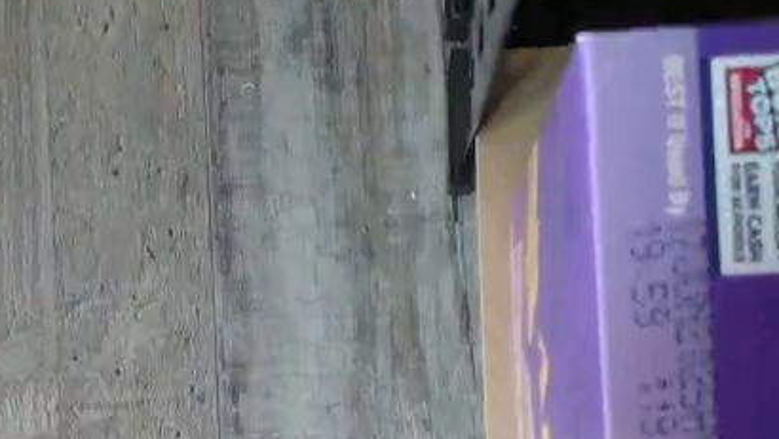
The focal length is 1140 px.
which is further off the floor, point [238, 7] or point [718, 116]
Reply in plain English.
It's point [718, 116].

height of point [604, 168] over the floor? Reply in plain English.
Its height is 272 millimeters.

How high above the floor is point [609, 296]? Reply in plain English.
It's 272 millimeters up.

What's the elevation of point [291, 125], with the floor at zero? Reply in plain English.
It's 0 millimeters up.

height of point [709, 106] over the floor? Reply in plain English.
Its height is 274 millimeters.

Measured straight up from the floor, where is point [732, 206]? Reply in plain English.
Its height is 274 millimeters.

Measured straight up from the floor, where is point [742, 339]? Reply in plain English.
Its height is 274 millimeters.

